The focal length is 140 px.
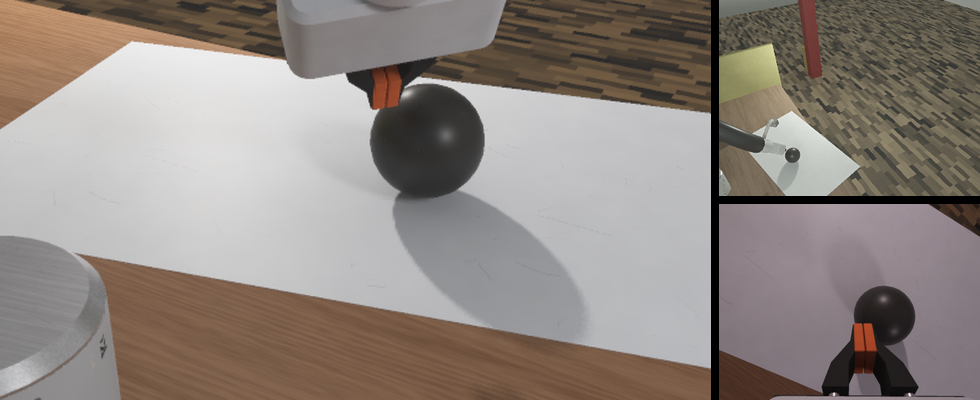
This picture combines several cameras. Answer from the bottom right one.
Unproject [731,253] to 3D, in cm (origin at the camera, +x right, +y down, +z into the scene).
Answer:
(-14.4, -5.9, 17.3)

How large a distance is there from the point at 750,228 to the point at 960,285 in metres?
0.300

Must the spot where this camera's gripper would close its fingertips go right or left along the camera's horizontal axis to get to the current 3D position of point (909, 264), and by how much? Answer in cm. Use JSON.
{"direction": "right", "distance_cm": 7.6}

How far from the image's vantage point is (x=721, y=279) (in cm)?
17.1

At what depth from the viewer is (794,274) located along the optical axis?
18.3 centimetres

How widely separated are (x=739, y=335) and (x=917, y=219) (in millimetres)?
285

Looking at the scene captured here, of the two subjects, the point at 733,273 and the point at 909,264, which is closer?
the point at 733,273

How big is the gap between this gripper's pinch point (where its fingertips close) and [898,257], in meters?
0.138

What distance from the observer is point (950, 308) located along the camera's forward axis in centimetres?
21.2

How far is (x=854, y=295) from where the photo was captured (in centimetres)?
19.3

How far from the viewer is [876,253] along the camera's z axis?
199 mm

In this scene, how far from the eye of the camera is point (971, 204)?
1124mm

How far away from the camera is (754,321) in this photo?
17.4cm

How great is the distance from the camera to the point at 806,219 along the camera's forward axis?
187 millimetres

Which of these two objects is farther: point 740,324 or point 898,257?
point 898,257

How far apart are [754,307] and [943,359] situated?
26.7cm

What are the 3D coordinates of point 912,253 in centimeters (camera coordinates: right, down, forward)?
(9.1, -7.1, 20.6)

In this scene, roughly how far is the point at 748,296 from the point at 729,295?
0.021 meters

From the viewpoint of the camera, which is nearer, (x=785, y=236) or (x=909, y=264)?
(x=785, y=236)

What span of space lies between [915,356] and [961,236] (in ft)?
0.637

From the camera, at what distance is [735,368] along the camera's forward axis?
170mm

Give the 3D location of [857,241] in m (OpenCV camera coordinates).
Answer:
(0.011, -0.084, 0.196)

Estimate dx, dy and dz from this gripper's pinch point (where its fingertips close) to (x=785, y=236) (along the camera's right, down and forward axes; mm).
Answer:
(-92, -111, 66)

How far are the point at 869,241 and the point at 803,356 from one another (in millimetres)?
177
